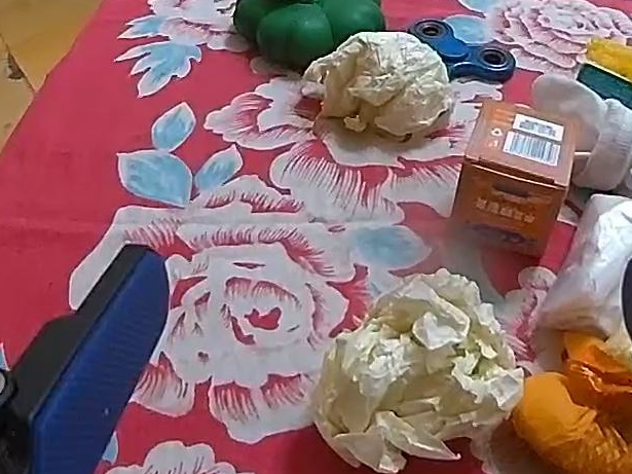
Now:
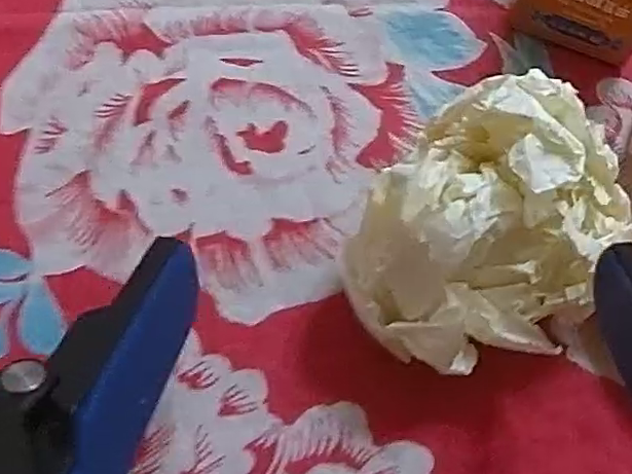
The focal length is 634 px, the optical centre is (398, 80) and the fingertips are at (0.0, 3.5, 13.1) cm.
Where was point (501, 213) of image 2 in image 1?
[411, 364]
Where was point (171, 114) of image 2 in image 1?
[196, 302]
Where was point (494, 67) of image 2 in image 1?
[434, 265]
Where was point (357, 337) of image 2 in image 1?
[324, 452]
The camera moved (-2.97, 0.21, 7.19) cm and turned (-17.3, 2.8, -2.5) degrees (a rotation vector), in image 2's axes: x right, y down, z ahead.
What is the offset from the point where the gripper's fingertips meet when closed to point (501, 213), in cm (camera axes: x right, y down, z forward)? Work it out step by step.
In image 1: (411, 364)
Lens distortion: large, but it has little effect on this depth
Corrected for the turn = (411, 364) rotated by (17.3, -2.8, 2.5) degrees = (373, 156)
Disparity in x = 373 − 501 = -128 px
Pixels from centre = 373 − 398 = -25 px
Depth = (focal length × move right − pixels from centre × move ahead) / disparity = (634 × (-2.97) − (-25) × 7.19) / (-128) = (-1882.98 − (-179.75)) / (-128) = -1703.23 / (-128) = 13.3 cm
Right of the camera = (x − centre x) × depth / focal length = (501 − 398) × 13.3 / 634 = 2.2 cm
Down from the camera = (y − centre y) × depth / focal length = (213 − 80) × 13.3 / 634 = 2.8 cm
From the fingertips = (right, down, depth) − fingertips = (2.2, 2.8, 13.3) − (0.0, 3.5, 13.1) = (2.2, -0.7, 0.2) cm
Between the fingers? maybe
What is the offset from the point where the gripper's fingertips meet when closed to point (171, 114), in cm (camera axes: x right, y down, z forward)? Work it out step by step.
In image 1: (196, 302)
Lens distortion: too large to triangulate
Depth ≈ 17.7 cm
Right of the camera ≈ -6.7 cm
Down from the camera ≈ 1.0 cm
From the fingertips = (right, down, depth) − fingertips = (-6.7, 1.0, 17.7) − (0.0, 3.5, 13.1) = (-6.7, -2.5, 4.6) cm
Between the fingers? no
